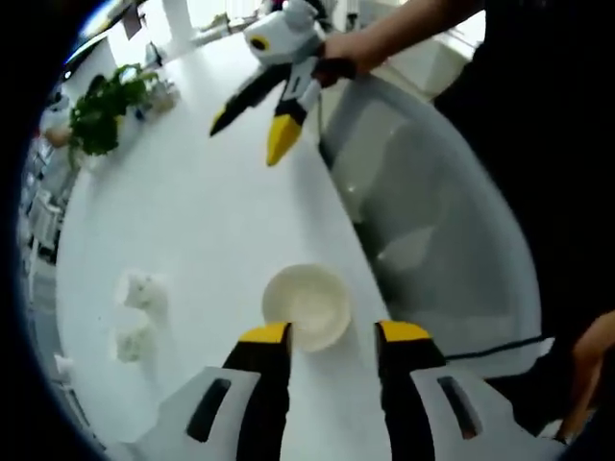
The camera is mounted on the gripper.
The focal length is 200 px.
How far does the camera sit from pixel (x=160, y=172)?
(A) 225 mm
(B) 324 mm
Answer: (B) 324 mm
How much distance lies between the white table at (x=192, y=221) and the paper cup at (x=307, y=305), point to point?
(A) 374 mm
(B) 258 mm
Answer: (B) 258 mm
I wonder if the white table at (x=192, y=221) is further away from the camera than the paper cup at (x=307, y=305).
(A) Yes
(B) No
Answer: (A) Yes
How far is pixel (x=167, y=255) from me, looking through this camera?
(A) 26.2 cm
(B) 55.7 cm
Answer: (A) 26.2 cm
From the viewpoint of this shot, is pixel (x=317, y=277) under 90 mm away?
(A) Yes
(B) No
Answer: (B) No
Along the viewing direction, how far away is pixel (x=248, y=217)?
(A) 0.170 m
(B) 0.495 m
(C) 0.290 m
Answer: (C) 0.290 m
